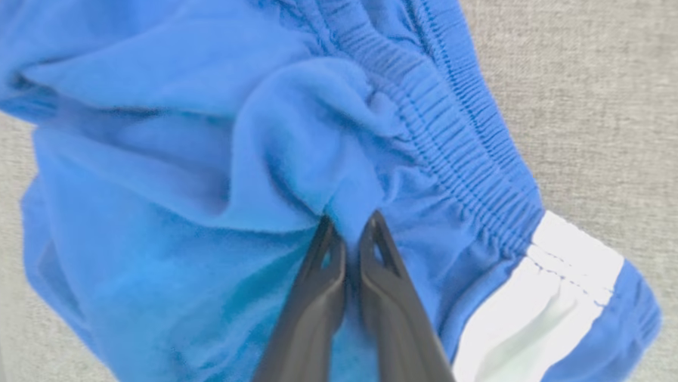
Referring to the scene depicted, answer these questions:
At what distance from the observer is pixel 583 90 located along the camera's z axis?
0.124m

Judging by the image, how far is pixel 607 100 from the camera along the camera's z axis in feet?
0.404

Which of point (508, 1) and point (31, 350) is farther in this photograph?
point (31, 350)

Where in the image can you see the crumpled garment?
(173,125)

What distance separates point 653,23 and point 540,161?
0.186 feet

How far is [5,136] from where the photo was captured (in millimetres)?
177

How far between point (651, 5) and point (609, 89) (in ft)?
0.098

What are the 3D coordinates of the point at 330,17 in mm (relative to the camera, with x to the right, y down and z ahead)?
(-3, -60, 126)

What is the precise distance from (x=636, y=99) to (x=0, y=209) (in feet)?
0.939

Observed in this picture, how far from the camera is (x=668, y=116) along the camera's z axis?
0.121 m

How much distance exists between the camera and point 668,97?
12.0 centimetres

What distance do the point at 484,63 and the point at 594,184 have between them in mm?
57

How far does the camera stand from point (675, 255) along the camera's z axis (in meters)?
0.126

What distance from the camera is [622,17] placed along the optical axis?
0.119m

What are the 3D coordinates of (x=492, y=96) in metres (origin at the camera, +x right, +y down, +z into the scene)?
(0.054, -0.033, 0.129)

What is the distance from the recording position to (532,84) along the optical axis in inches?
4.97

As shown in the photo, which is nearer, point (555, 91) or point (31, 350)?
point (555, 91)
